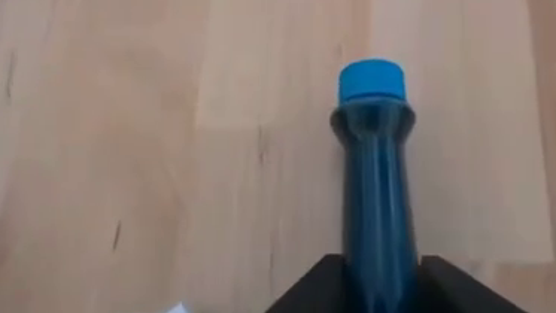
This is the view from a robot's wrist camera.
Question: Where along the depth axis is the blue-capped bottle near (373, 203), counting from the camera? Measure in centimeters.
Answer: Maybe 10.1 cm.

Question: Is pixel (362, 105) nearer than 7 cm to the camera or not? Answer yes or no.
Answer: no

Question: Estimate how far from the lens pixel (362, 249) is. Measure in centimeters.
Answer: 9.7 cm from the camera.

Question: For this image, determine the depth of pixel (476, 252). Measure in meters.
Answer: Its depth is about 0.109 m.

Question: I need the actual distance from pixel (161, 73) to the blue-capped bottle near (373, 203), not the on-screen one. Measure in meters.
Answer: It comes to 0.072 m.

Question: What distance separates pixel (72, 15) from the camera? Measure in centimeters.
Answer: 15.1 cm or so.

